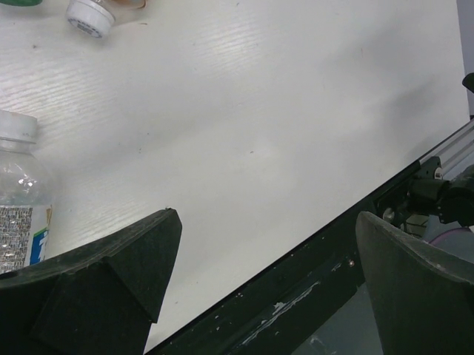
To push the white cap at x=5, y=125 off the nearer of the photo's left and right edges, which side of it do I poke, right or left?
right
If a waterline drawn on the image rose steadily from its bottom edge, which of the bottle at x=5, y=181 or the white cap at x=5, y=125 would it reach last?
the white cap
